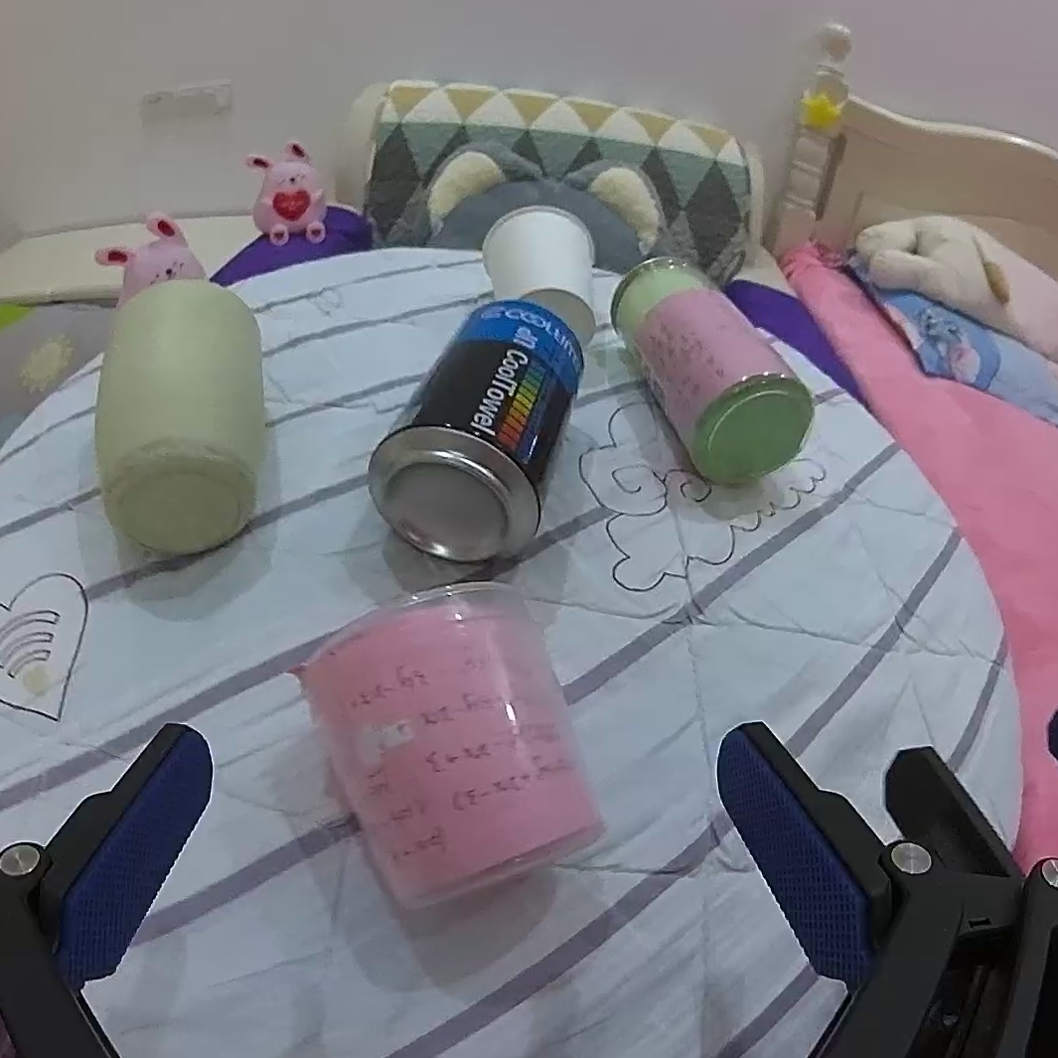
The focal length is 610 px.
Does the pink cup at (437, 707) measure over 10 cm across?
no

Taking the pink cup at (437, 707) as reference, does the patterned cushion at (702, 174) lie to the right or left of it in the picture?
right

The pink cup at (437, 707) is fixed in place; which horizontal direction should the pale green cylinder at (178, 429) be shifted to reach it?
right

Seen from the camera, does the pale green cylinder appear farther or closer than the white paper cup at (536, 250)?
closer

Relative to where the patterned cushion at (702, 174) is, is the pale green cylinder farther from the lens or closer to it?
closer

To get to the white paper cup at (536, 250) in this view, which way must the pale green cylinder slide, left or right?
right

When the pink cup at (437, 707) is the comparison point, does the pale green cylinder sit farther from the camera or closer to it?
farther

